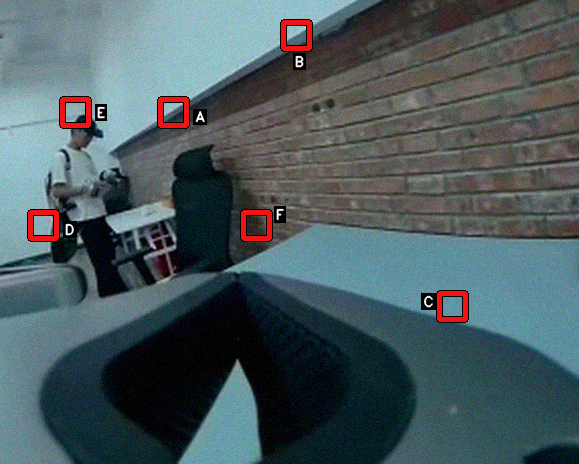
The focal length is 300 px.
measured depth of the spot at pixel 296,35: 0.79 meters
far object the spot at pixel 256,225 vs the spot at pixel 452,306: the spot at pixel 256,225
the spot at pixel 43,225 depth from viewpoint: 3.72 meters
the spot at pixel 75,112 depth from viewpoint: 3.66 meters
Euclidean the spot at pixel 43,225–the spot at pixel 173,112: 3.55 meters
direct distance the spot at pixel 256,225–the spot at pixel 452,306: 1.16 meters
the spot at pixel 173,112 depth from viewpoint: 1.71 meters
